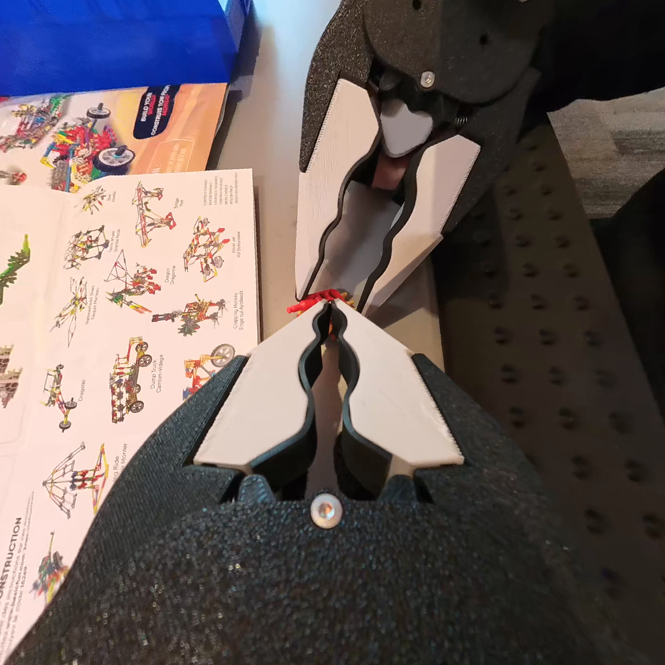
the blue container seen at (108, 39) to the white instruction sheet seen at (144, 287) depth separation (metres) ... 0.063
the beige table seen at (277, 108) range from camera (metres) ... 0.265
pixel (92, 381) vs the orange toy box seen at (144, 122) nearer ... pixel (92, 381)
Euclidean distance the white instruction sheet seen at (144, 287) to the beige table seen at (277, 108) (metres) ... 0.214
pixel (580, 346) depth estimate (metres) ... 0.152
